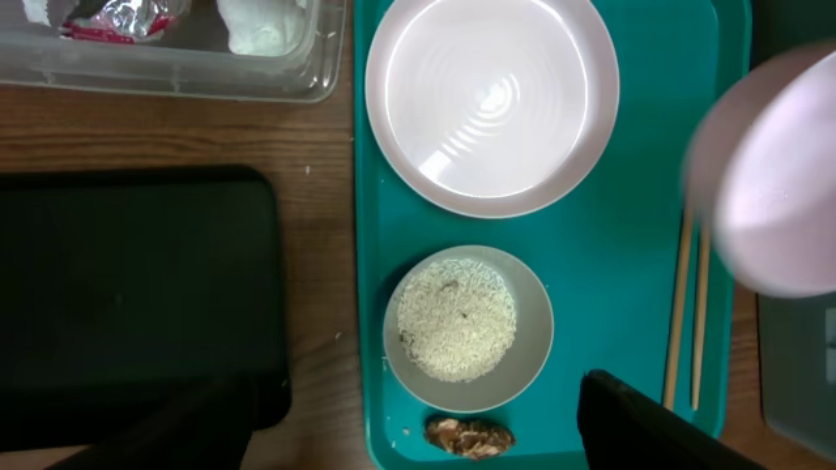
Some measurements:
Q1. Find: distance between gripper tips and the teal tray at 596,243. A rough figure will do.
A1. 29 centimeters from the fingertips.

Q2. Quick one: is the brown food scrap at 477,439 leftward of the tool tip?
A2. No

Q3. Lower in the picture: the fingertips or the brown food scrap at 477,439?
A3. The brown food scrap at 477,439 is lower in the picture.

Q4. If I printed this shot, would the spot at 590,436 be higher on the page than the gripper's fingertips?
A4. No.

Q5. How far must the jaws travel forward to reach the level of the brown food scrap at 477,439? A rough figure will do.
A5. It's 16 centimeters.

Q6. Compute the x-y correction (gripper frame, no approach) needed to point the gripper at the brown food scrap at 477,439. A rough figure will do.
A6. It's 5 centimeters to the right and 22 centimeters down.

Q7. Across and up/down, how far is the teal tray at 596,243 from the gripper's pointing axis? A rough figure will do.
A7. To line the gripper up with the teal tray at 596,243 in its own frame, it should move 14 centimeters to the right and 8 centimeters down.

